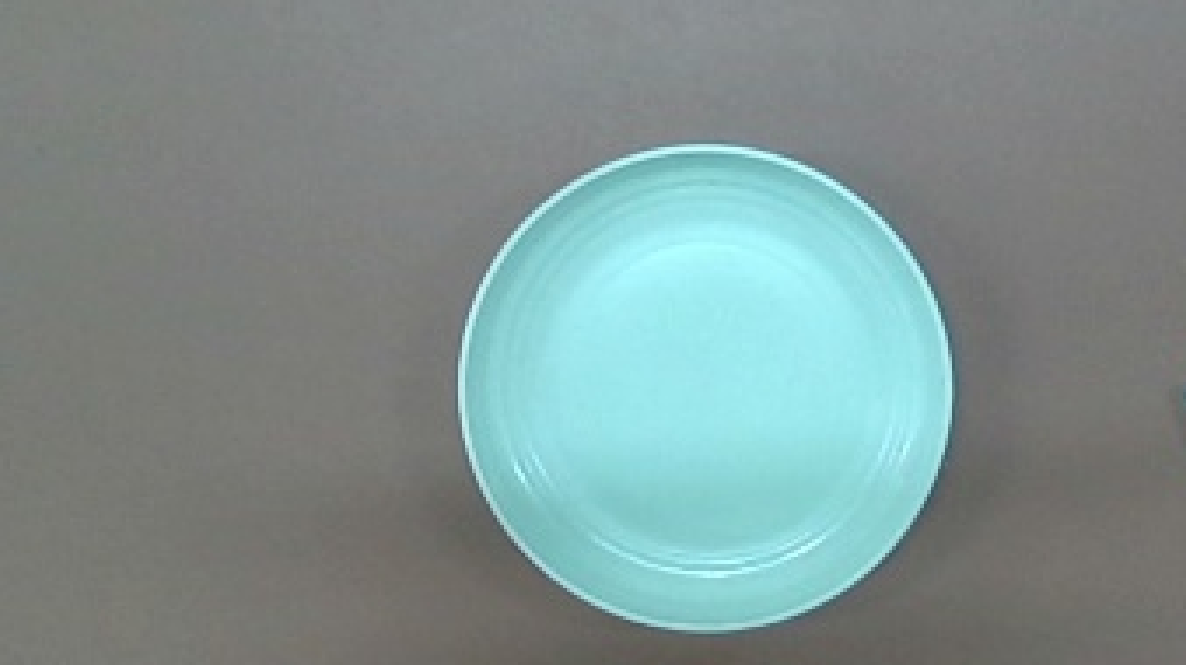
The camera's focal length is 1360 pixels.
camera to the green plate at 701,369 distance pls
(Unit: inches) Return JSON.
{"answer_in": 22}
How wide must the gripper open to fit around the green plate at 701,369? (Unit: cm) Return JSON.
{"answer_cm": 20}
